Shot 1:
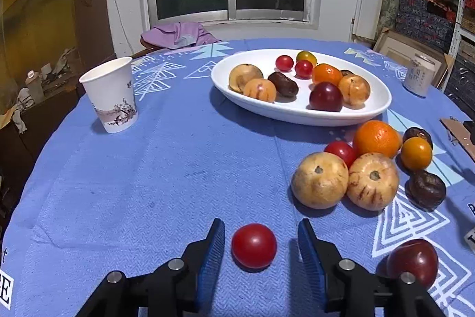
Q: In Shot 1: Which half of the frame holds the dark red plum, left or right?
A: Right
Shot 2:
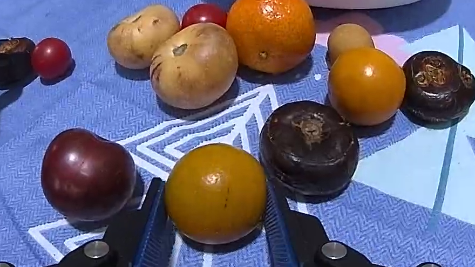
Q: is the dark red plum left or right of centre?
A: Left
